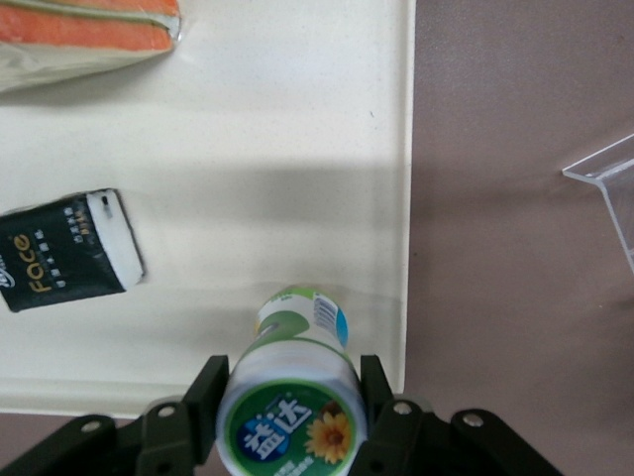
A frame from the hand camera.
### depth of pixel [39, 136]
A: 16.5 in B: 4.1 in C: 8.2 in
C

### camera to the black packet located at [68, 249] distance pls
A: 11.3 in B: 7.7 in C: 5.2 in D: 16.5 in
B

### what is distance between pixel [63, 146] and pixel [421, 234]
A: 8.0 in B: 4.1 in C: 2.1 in D: 1.1 in
A

